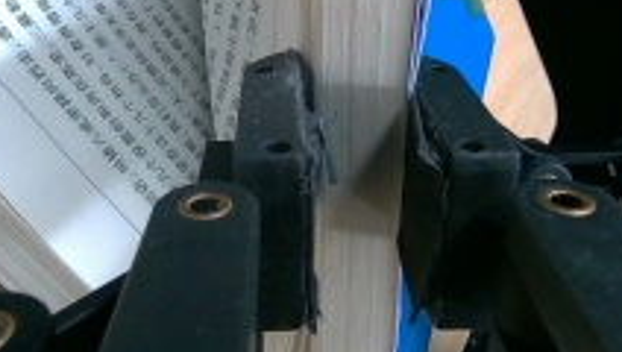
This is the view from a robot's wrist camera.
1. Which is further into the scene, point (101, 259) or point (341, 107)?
Point (101, 259) is the farther one.
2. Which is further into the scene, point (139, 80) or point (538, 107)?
Point (538, 107) is the farther one.
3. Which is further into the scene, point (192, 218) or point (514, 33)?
Point (514, 33) is the farther one.
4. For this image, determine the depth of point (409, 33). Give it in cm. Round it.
Close to 10 centimeters.
